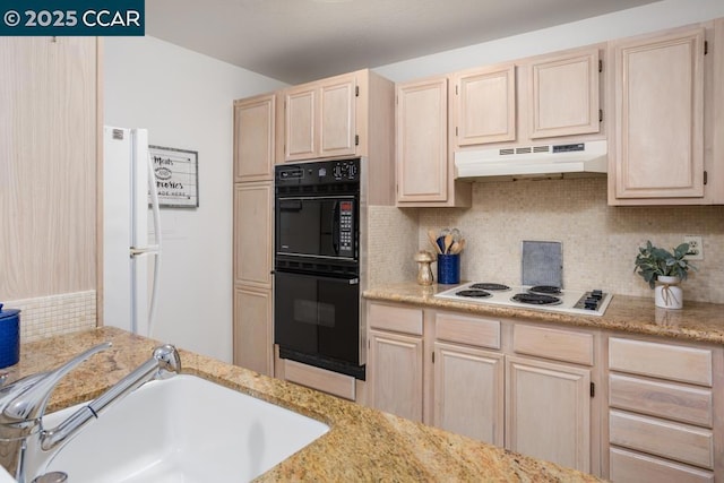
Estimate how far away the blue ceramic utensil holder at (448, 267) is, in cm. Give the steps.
Edges: (448, 254), (448, 285)
Physical size ≈ 19.6 cm
Size in pixels = 285 - 254 = 31 px
Focal length ≈ 450 px
Distance from the camera = focal length * physical size / size in pixels = 450 * 19.6 / 31 = 284.5 cm
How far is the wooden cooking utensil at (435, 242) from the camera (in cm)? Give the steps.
Edges: (434, 229), (436, 255)
Physical size ≈ 17.0 cm
Size in pixels = sqrt((436 - 434)^2 + (255 - 229)^2) = 26 px
Distance from the camera = focal length * physical size / size in pixels = 450 * 17.0 / 26 = 294.2 cm
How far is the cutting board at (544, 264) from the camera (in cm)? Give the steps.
Edges: (542, 240), (542, 285)
Physical size ≈ 26.8 cm
Size in pixels = 285 - 240 = 45 px
Distance from the camera = focal length * physical size / size in pixels = 450 * 26.8 / 45 = 268.0 cm
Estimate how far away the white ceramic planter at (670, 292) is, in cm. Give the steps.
Edges: (668, 276), (668, 309)
Physical size ≈ 15.5 cm
Size in pixels = 309 - 276 = 33 px
Distance from the camera = focal length * physical size / size in pixels = 450 * 15.5 / 33 = 211.4 cm
